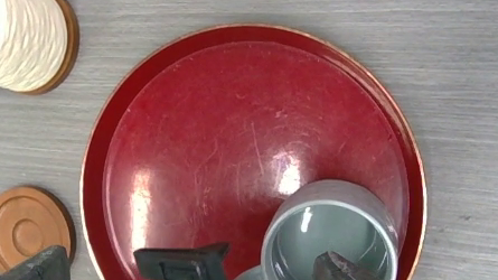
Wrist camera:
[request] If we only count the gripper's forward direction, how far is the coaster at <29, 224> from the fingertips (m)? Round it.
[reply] 0.23
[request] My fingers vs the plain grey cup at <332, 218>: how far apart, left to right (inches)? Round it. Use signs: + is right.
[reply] +4
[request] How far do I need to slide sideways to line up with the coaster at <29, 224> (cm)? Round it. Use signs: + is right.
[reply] -18
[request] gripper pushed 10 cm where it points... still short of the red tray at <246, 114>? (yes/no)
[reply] Yes
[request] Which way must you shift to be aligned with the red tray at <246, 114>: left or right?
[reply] right
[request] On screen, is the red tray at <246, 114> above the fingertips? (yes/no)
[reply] Yes
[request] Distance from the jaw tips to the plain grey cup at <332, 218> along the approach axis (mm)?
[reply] 161
